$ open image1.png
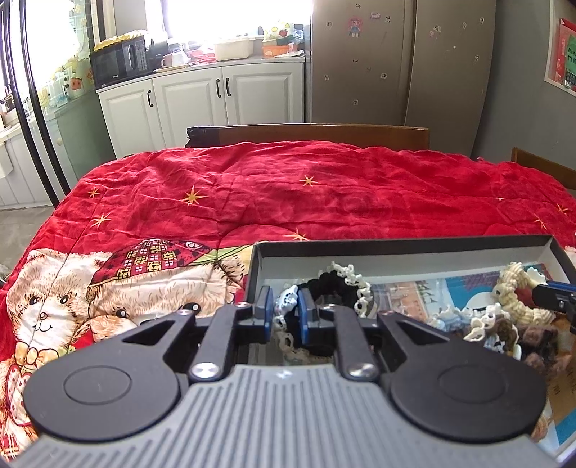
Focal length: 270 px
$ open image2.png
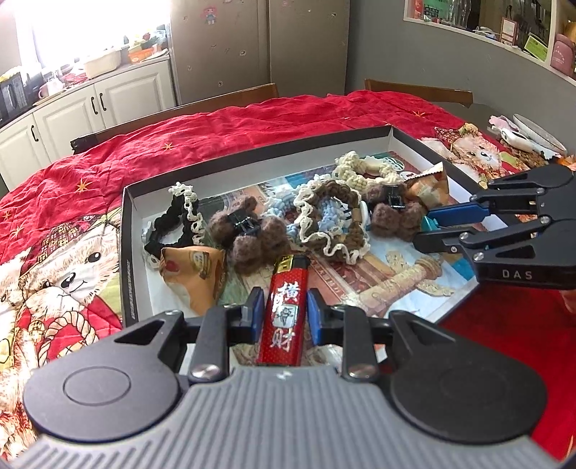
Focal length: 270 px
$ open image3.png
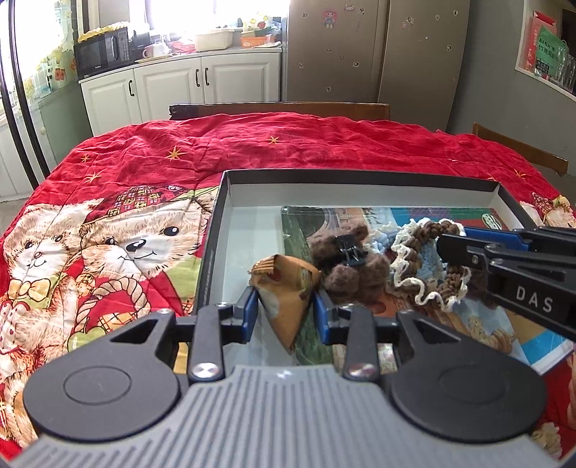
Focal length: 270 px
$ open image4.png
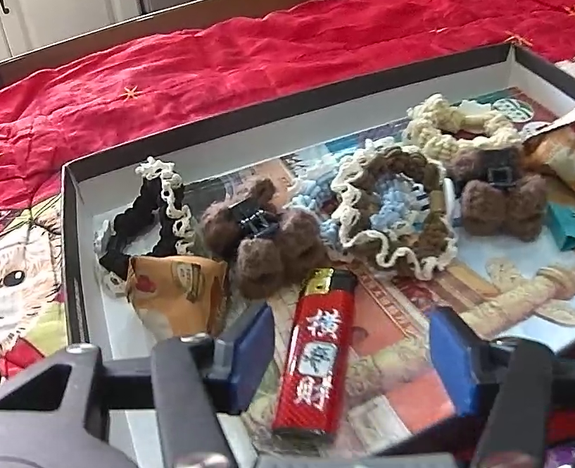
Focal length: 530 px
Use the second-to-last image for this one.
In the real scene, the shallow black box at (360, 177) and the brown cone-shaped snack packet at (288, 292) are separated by 0.150 m, point to point.
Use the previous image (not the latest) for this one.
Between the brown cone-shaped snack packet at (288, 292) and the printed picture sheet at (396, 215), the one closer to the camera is the brown cone-shaped snack packet.
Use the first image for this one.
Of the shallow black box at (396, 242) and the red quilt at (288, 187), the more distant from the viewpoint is the red quilt.
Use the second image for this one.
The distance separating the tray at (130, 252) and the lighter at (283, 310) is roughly 0.119 m.
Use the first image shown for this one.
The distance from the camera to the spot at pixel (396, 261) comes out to 0.195 m.
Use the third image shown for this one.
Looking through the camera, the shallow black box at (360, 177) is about 0.240 m away.
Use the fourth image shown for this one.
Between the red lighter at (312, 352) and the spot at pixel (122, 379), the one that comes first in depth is the spot at pixel (122, 379).
